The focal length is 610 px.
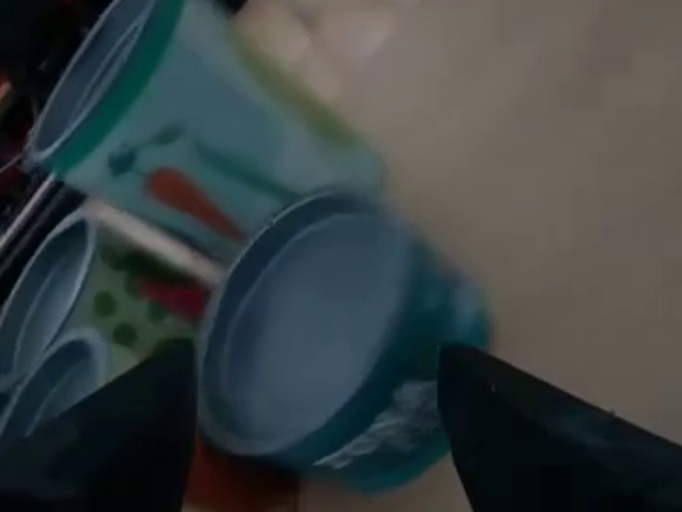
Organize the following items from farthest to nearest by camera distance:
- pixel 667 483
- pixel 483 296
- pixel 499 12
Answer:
pixel 499 12 → pixel 483 296 → pixel 667 483

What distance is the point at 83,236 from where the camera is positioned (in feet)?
0.627

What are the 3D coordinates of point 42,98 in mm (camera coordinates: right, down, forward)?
(-254, -134, 492)

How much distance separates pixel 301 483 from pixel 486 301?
2.56 inches

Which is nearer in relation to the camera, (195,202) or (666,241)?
(666,241)

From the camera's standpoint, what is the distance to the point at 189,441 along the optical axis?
0.093 metres

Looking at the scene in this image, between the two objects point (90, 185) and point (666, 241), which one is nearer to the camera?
point (666, 241)

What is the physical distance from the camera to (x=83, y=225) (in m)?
0.188

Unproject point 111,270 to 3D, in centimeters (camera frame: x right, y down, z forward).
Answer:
(-6.7, 0.4, 17.0)

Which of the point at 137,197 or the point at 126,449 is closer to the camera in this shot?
the point at 126,449

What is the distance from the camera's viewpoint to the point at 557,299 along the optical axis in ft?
0.439

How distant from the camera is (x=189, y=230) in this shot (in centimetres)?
16.4

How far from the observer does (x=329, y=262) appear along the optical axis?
0.147 meters

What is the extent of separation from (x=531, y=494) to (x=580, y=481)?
0.011m

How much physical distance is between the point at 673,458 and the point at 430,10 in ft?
0.629

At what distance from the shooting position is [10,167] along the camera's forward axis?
3163 millimetres

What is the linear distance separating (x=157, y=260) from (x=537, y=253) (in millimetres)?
112

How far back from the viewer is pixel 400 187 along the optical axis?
18.8 centimetres

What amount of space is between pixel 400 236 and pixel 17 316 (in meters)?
0.145

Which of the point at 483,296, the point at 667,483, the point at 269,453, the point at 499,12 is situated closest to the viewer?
the point at 667,483

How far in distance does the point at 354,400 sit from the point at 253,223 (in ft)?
0.216

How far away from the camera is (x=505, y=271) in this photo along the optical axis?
0.481 ft

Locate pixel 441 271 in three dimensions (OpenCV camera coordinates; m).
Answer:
(0.021, 0.004, 0.135)
